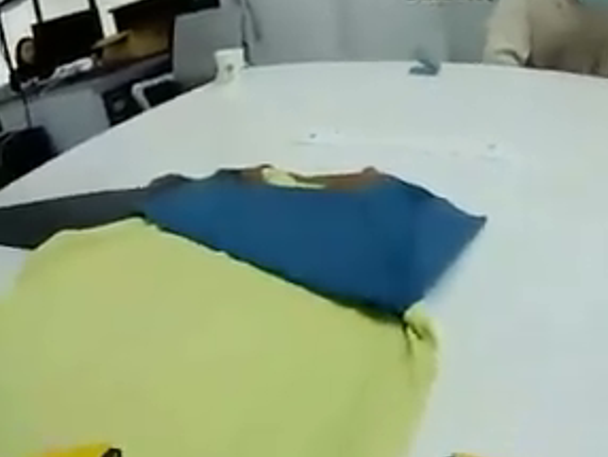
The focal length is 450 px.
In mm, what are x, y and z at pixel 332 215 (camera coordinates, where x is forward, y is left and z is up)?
(372, -24, 11)

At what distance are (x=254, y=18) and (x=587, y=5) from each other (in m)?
2.083

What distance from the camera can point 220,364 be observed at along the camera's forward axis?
0.821 ft

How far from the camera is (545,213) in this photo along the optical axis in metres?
0.359

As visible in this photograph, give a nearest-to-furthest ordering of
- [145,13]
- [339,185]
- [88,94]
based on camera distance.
1. [339,185]
2. [88,94]
3. [145,13]

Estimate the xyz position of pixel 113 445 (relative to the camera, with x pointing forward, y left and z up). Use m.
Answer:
(0.203, 0.099, -0.115)

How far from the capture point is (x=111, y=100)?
217.6 centimetres

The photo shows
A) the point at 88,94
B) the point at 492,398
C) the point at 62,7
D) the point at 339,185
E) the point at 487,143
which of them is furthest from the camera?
the point at 62,7

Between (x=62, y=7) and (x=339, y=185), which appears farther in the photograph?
(x=62, y=7)

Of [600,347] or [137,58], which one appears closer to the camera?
[600,347]

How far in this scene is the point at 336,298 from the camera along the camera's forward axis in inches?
11.47

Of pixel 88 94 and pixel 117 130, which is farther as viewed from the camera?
pixel 88 94

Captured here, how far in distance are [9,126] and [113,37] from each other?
102.4cm

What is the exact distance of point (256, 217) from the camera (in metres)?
0.388

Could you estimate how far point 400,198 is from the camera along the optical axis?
1.262 ft

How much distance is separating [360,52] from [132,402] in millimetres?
2786

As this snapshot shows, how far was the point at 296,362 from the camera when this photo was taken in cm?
24.6

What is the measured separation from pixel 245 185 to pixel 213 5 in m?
2.478

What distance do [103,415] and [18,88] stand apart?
3392 mm

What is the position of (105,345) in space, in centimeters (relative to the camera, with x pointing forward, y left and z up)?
(27.3, 13.2, -7.8)

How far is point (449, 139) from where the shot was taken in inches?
21.02

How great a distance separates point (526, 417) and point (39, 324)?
13.27 inches

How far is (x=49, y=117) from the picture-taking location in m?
2.295
